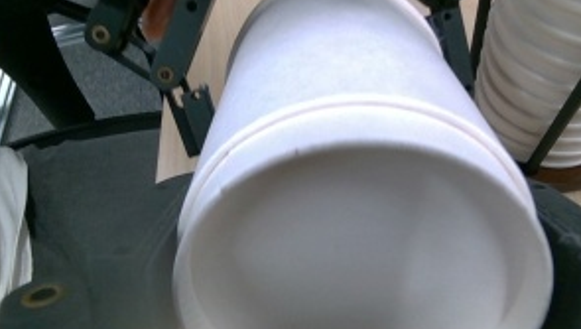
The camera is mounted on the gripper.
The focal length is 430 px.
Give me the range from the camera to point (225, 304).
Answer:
~77 mm
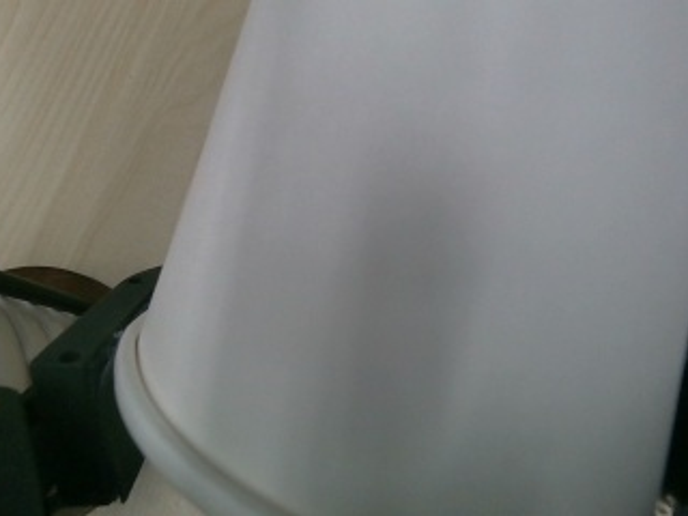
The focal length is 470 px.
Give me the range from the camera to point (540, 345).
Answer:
~59 mm
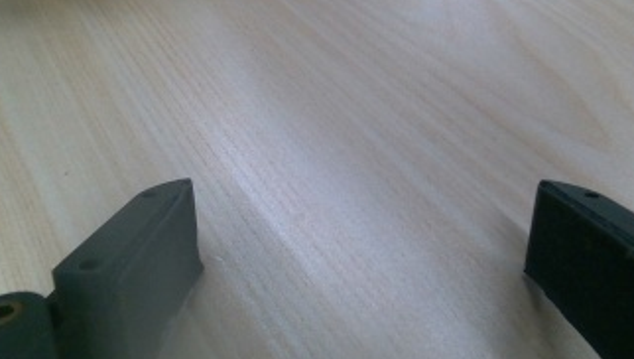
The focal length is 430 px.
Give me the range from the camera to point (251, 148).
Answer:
~122 mm
